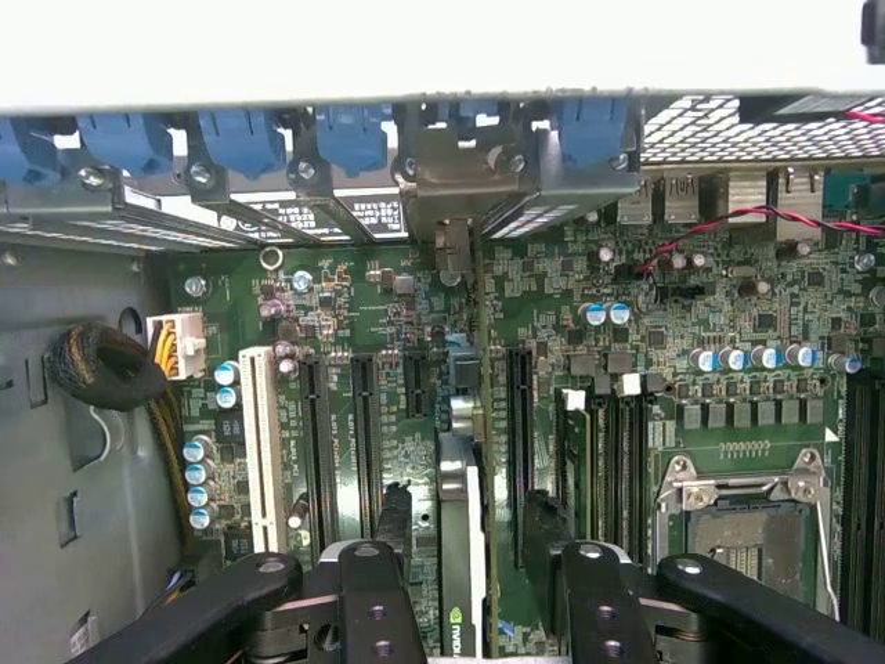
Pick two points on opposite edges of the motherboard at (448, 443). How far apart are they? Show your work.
True span ≈ 27.1 cm
Endpoints: (193, 474), (848, 395)
Apparent span = √((848 - 193)² + (474 - 395)²) = 660 px
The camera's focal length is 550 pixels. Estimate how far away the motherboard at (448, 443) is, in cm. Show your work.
Depth = focal length · true span / apparent span = 550 · 27.1 / 660 = 22.6 cm
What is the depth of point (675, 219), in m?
0.204
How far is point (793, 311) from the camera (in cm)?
22.3
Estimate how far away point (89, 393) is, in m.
0.152
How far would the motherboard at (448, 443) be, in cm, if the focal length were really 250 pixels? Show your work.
Depth = focal length · true span / apparent span = 250 · 27.1 / 660 = 10.3 cm
